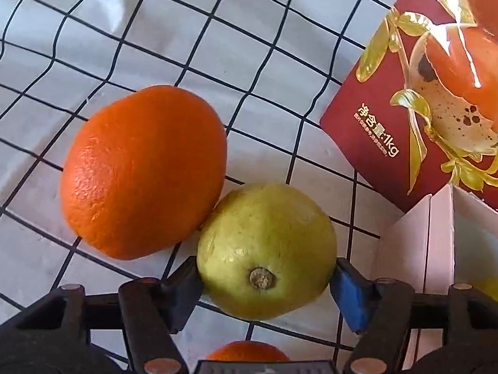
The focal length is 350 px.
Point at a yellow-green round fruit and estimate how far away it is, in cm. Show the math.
Pixel: (268, 245)
Opposite edges: (201, 275), (331, 223)
Apparent size = √((331 - 201)² + (275 - 223)²) = 140 px
True size ≈ 5.2 cm
Distance from the camera = focal length · true size / apparent size = 350 · 5.2 / 140 = 13.0 cm
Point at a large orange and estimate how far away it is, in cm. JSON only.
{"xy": [143, 175], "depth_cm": 12.0}
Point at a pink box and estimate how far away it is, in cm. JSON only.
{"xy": [450, 239], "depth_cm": 14.2}
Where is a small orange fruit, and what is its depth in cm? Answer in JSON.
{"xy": [250, 351], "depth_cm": 12.3}
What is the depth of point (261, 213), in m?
0.124
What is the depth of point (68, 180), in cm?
12.3
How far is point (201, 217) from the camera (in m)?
0.143
